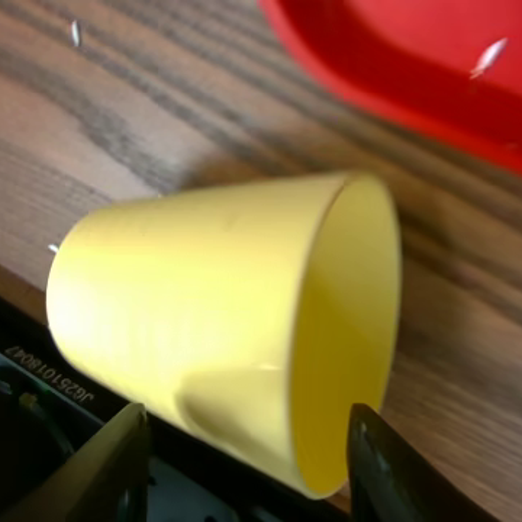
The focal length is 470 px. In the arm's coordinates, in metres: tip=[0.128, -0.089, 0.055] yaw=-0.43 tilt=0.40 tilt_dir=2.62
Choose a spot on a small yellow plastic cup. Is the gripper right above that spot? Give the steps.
Small yellow plastic cup: at (224, 287)
Spot straight below the gripper: (247, 428)
Error right in the picture ≈ -0.010 m
Error up in the picture ≈ 0.026 m
Picture right, in the arm's axes = (cos(yaw), sin(yaw)) = (cos(-0.43), sin(-0.43)) = (0.909, -0.417)
Picture up, in the arm's axes = (-sin(yaw), cos(yaw)) = (0.417, 0.909)
Move = error right × picture right + error up × picture up = -0.010 × (0.909, -0.417) + 0.026 × (0.417, 0.909) = (0.002, 0.028) m
Target = tip + move = (0.128, -0.089) + (0.002, 0.028) = (0.130, -0.061) m
Length of the move = √(0.002² + 0.028²) = 0.028 m
Lined up (within 0.02 m)? 0.028 ≥ 0.02, so no
